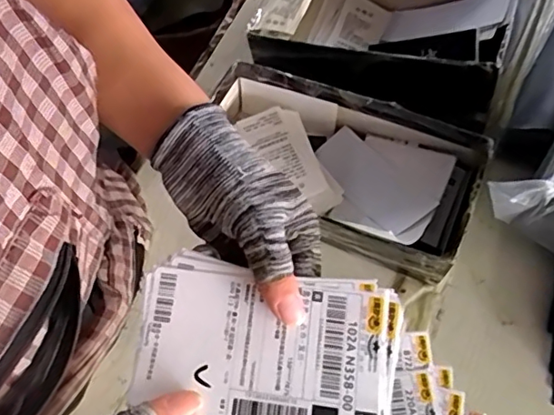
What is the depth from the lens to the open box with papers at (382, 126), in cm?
42.2
